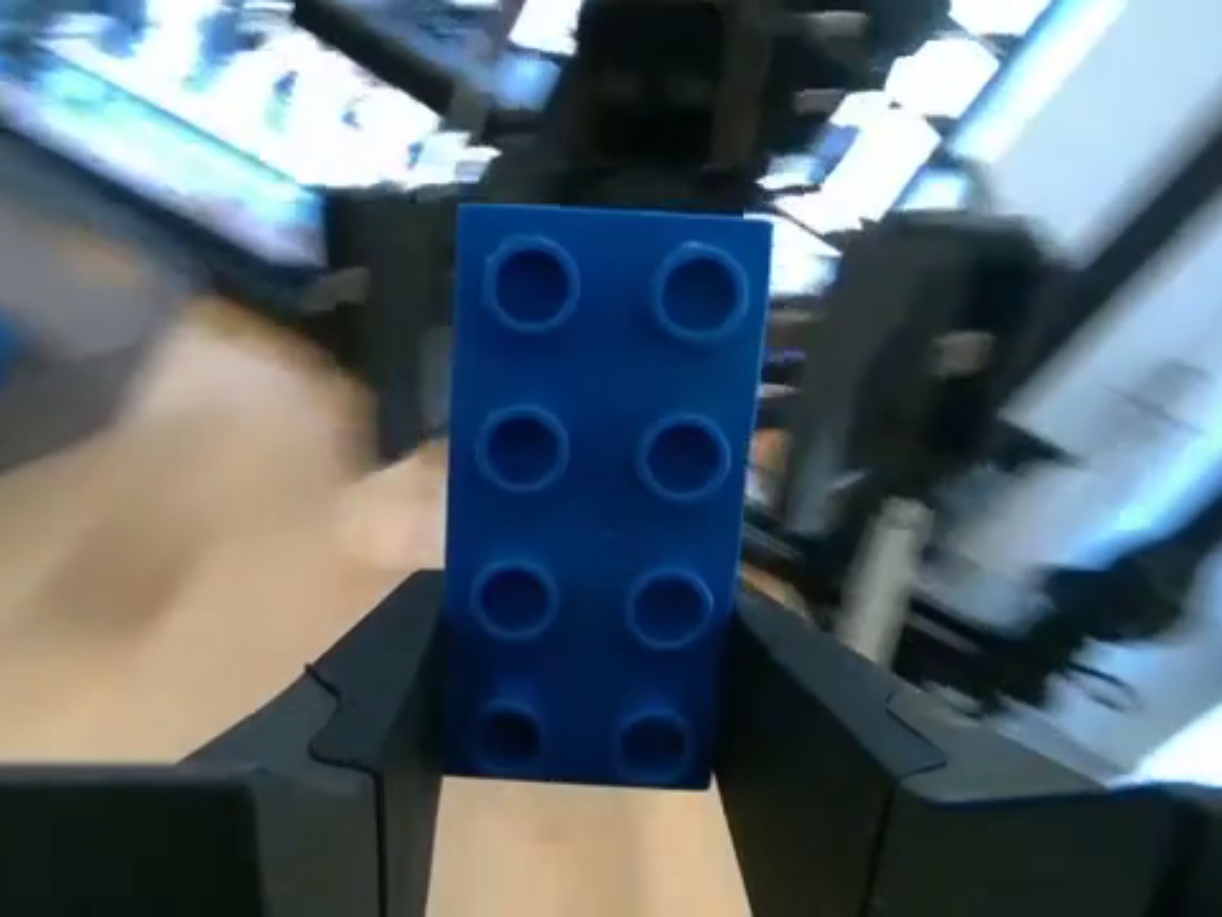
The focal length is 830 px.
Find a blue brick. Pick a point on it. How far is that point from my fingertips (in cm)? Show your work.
Where the fingertips would meet: at (583, 610), depth ~ 11.0 cm
Blue brick: at (612, 459), depth ~ 8.8 cm
Forward = object depth - fingertip depth = 8.8 - 11.0 = -2.2 cm
Right of the fingertips ~ 0.1 cm
Down from the fingertips ~ -2.0 cm
Distance = sqrt(forward**2 + right**2 + down**2) = sqrt((-2.2)**2 + 0.1**2 + (-2.0)**2) = 3.0 cm
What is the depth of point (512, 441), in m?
0.089
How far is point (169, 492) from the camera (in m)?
0.411
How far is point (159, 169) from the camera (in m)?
0.651
